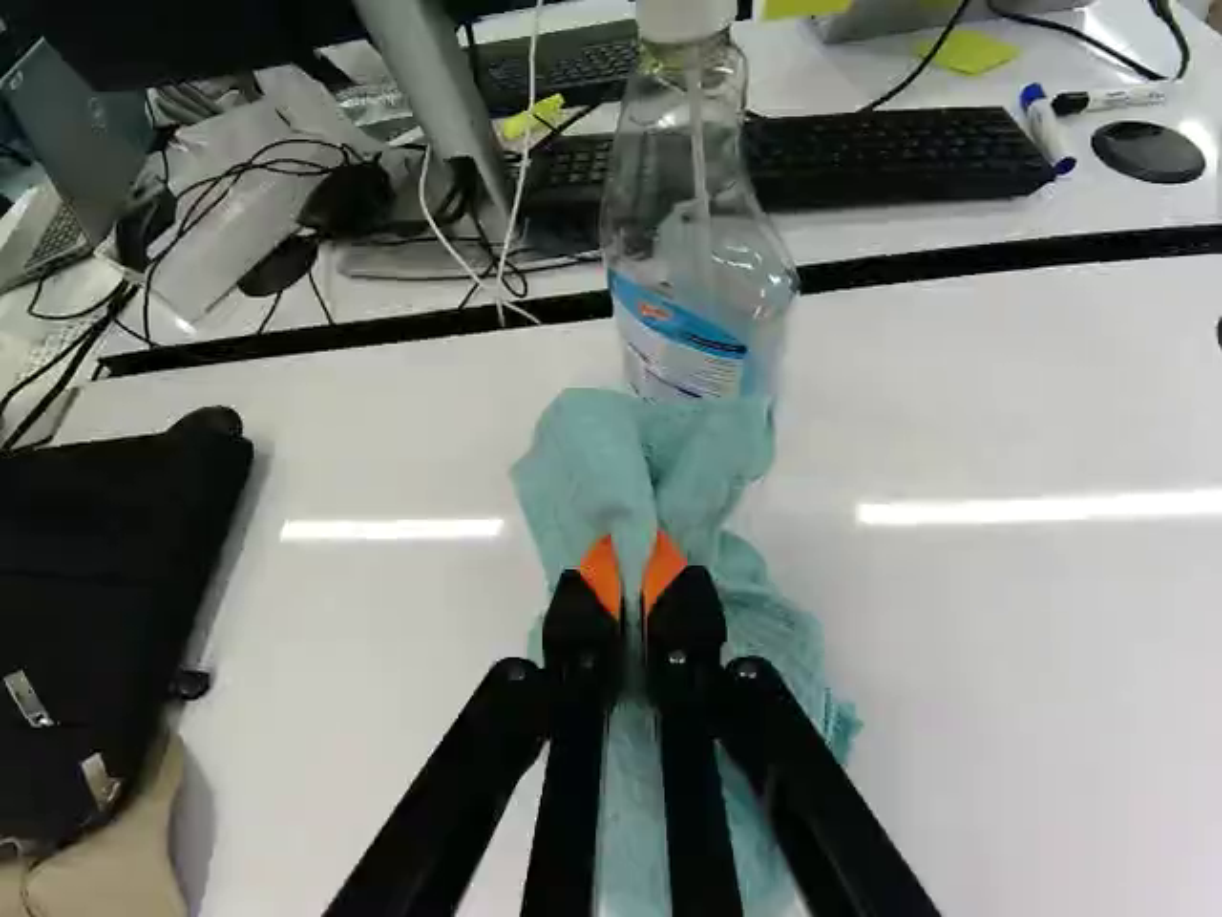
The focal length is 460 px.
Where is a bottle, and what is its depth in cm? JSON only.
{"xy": [701, 277], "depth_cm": 21.3}
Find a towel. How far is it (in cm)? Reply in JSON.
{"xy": [617, 467], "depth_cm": 15.3}
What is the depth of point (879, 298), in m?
0.354
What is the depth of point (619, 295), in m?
0.250
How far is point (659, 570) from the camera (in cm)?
13.5
